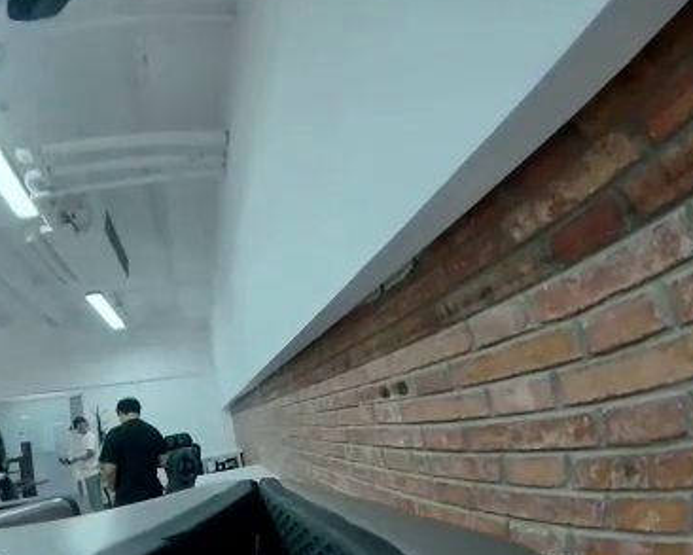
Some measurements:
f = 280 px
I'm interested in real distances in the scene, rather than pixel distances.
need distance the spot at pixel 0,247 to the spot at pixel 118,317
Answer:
~1.93m.
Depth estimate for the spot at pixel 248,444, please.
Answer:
~2.79m.
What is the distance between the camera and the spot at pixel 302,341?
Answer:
~1.00m.
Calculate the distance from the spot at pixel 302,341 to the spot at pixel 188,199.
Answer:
~2.17m.
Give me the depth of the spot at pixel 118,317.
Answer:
~3.33m.
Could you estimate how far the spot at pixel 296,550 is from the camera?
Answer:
~0.07m.
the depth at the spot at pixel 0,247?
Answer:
~1.79m.
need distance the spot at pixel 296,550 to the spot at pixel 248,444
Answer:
~3.43m.
